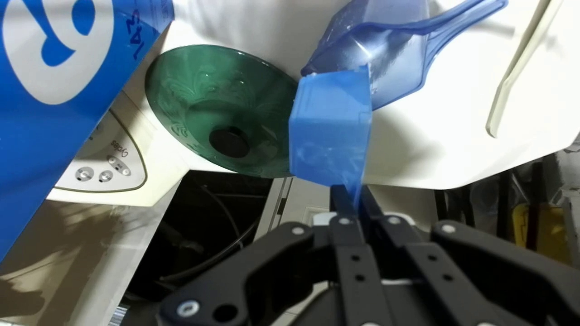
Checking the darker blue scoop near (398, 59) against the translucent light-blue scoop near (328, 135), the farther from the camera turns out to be the darker blue scoop.
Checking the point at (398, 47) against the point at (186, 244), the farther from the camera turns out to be the point at (186, 244).
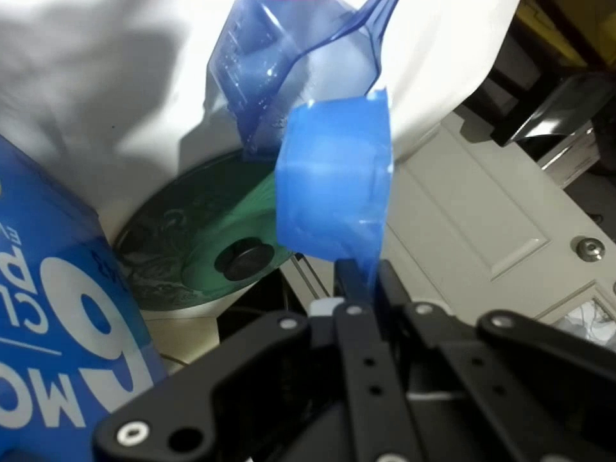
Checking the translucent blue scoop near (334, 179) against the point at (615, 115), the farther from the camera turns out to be the point at (615, 115).
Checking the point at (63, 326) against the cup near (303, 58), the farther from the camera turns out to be the cup near (303, 58).
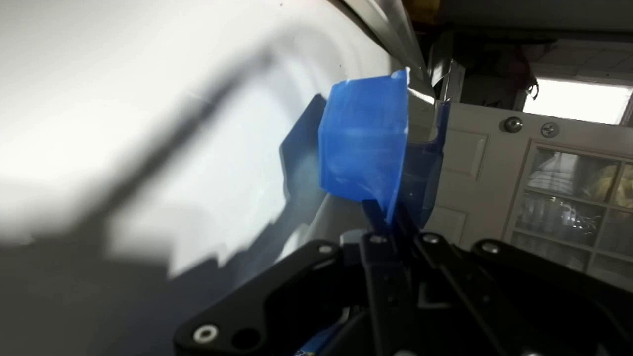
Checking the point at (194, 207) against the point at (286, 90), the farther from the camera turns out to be the point at (286, 90).
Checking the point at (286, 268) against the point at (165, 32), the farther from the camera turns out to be the point at (165, 32).
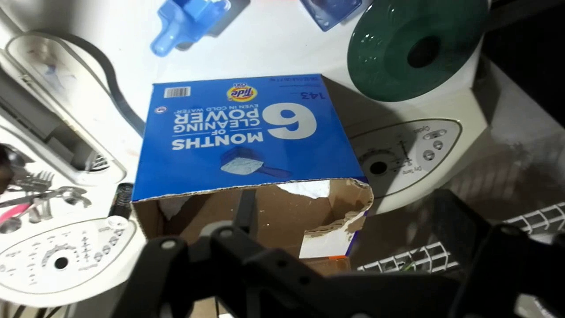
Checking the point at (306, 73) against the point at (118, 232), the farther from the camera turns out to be the point at (118, 232).
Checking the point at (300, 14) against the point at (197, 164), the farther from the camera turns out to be the point at (300, 14).
